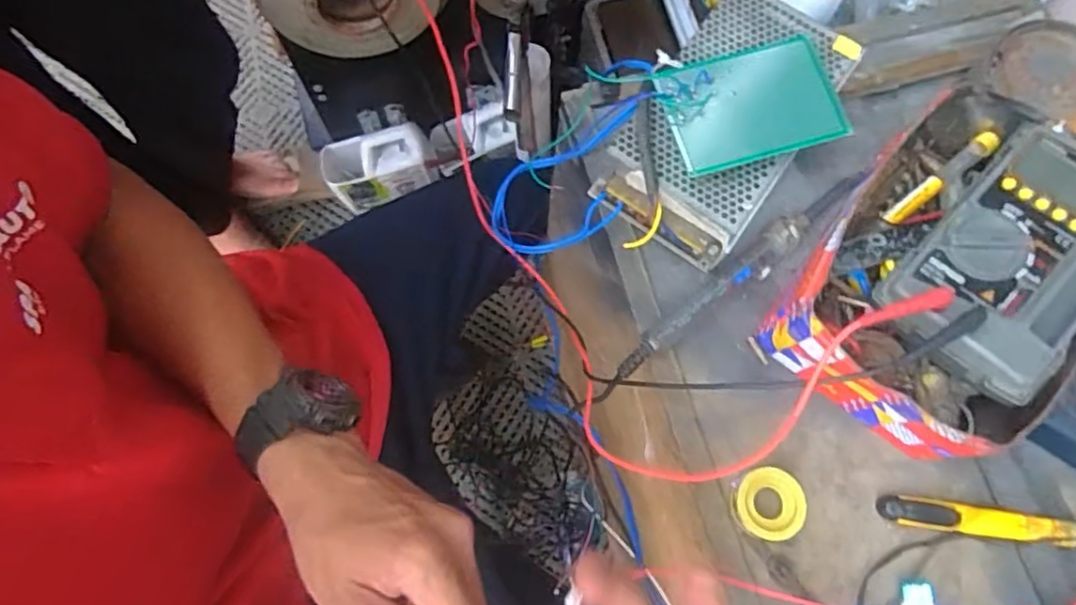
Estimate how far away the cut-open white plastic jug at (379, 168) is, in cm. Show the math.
Edges: (327, 186), (429, 144)
Real size parallel to the image plane: about 15.8 cm
Size in the image = sqrt((429 - 327)^2 + (186 - 144)^2) = 110 px
Focal length: about 640 px
Depth = focal length * real size / size in the image = 640 * 15.8 / 110 = 91.9 cm
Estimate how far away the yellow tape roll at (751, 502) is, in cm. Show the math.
Edges: (770, 466), (770, 542)
Real size parallel to the image plane: about 5.2 cm
Size in the image = 542 - 466 = 76 px
Depth = focal length * real size / size in the image = 640 * 5.2 / 76 = 43.8 cm
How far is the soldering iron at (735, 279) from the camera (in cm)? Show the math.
Edges: (594, 400), (869, 175)
Real size parallel to the image plane: about 26.3 cm
Size in the image = sqrt((869 - 594)^2 + (400 - 175)^2) = 355 px
Depth = focal length * real size / size in the image = 640 * 26.3 / 355 = 47.4 cm
